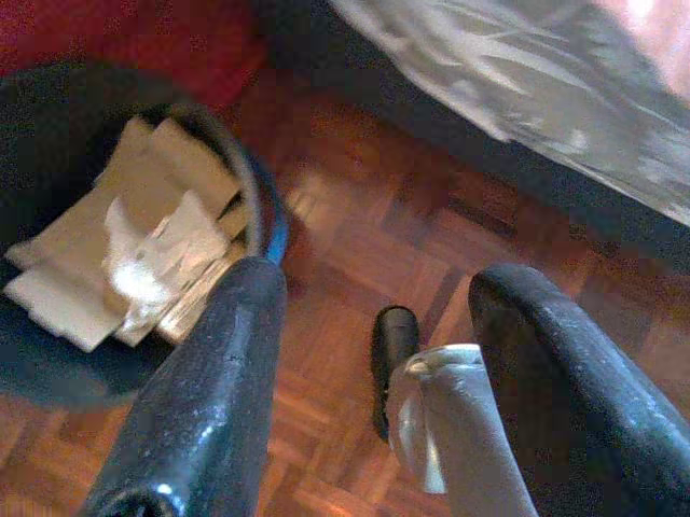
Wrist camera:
From the camera's point of view, is the surface at column 666, row 97 or the surface at column 392, row 312 farther away? the surface at column 392, row 312
Determine whether the surface at column 386, row 306 or the surface at column 573, row 376 is closer to the camera. the surface at column 573, row 376
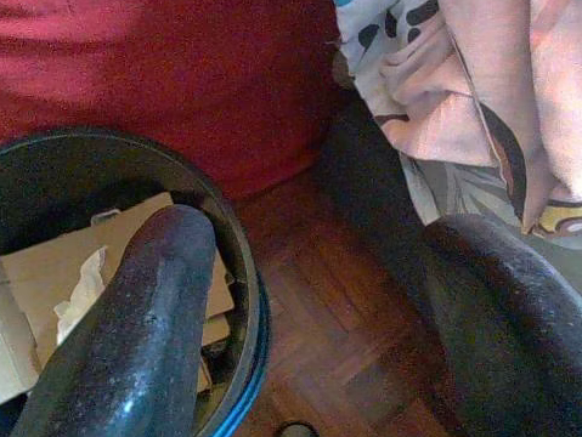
From the camera's point of view, is the surface at column 46, row 340 or the surface at column 525, row 355 farther away? the surface at column 46, row 340
Determine whether the surface at column 11, row 187 or the surface at column 160, row 306 is closer to the camera. the surface at column 160, row 306
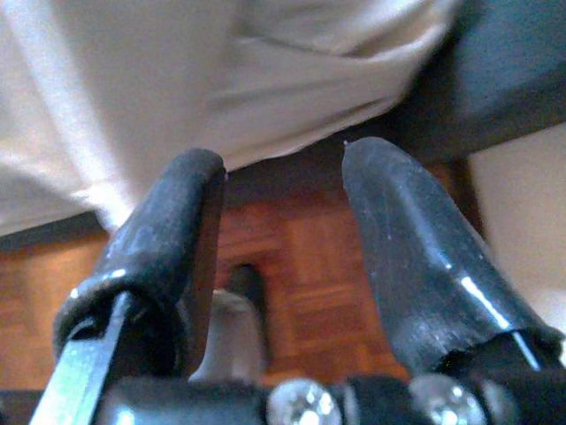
From the camera's point of view, is the surface at column 470, row 36 or the surface at column 96, row 405 farther away? the surface at column 470, row 36
Determine whether the surface at column 485, row 59 or the surface at column 292, row 227 is closer to the camera. the surface at column 485, row 59
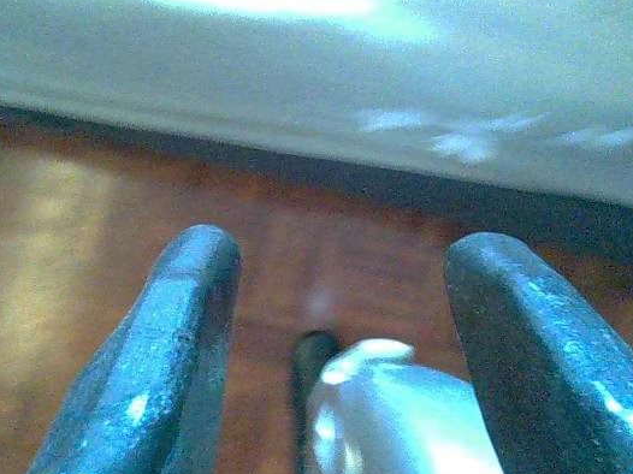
From the camera's point of view, is the surface at column 542, row 470 or the surface at column 75, row 34 farther away? the surface at column 75, row 34
Determine whether the surface at column 92, row 260 or the surface at column 486, row 80 is closer to the camera. the surface at column 486, row 80
